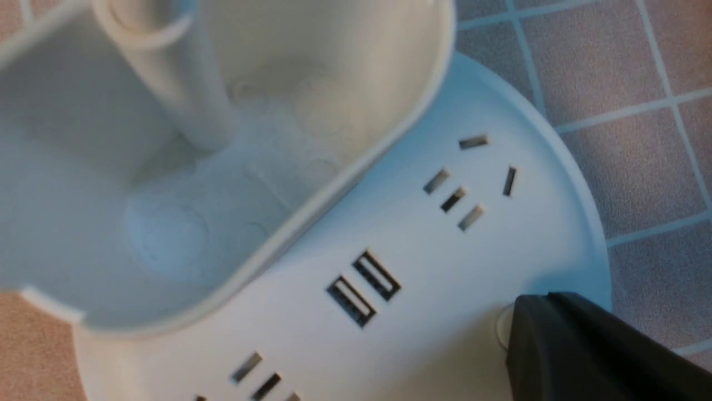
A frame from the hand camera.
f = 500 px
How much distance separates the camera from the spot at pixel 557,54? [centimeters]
15.0 cm

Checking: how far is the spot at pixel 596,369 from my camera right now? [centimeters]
8.3 cm

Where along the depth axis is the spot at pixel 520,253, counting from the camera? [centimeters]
11.5 cm

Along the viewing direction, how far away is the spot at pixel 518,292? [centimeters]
11.4 cm

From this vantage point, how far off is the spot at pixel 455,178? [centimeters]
11.5 cm

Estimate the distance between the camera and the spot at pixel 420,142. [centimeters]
11.4 cm

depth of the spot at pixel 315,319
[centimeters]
10.8 cm

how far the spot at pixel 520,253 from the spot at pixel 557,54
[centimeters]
6.9 cm

